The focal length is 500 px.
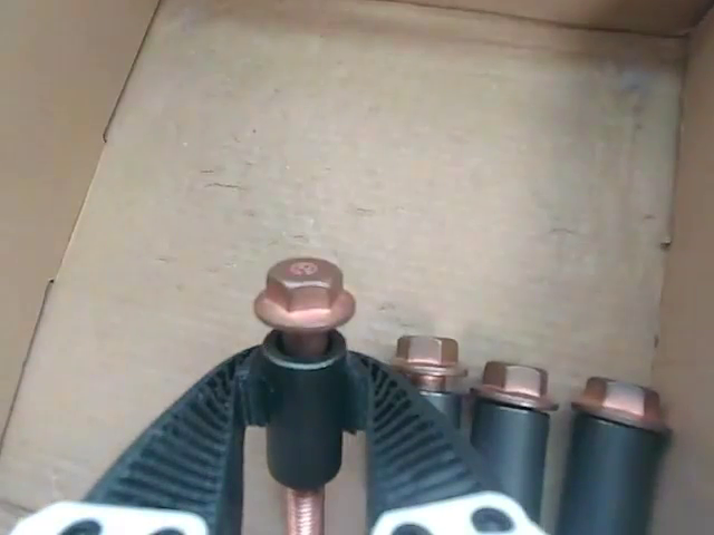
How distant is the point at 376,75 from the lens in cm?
17.1

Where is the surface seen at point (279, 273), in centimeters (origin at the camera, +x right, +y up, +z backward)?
(-1.8, -0.1, -10.6)

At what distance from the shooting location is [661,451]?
12.9 cm

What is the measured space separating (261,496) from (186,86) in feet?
0.469

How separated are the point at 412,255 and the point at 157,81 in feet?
0.384

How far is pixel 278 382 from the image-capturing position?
0.344ft

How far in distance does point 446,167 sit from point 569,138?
0.039 metres

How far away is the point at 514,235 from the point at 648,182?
0.043 metres

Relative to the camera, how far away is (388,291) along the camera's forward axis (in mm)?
156

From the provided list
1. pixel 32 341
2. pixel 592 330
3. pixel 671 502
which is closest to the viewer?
pixel 671 502

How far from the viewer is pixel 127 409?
15.9 cm

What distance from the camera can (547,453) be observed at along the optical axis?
0.461 ft

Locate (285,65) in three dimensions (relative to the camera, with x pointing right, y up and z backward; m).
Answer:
(-0.029, 0.072, -0.178)

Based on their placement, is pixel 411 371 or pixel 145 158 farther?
pixel 145 158

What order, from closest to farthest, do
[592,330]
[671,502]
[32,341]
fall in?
[671,502] → [592,330] → [32,341]

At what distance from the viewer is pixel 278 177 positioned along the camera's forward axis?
0.171 metres

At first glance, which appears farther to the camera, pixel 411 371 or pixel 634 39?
pixel 634 39

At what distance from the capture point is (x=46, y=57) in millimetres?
152

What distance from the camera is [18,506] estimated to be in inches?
6.20

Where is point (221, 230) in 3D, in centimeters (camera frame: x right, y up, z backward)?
(-4.9, 1.3, -16.9)

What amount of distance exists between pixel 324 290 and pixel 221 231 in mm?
79

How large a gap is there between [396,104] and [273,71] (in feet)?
0.152
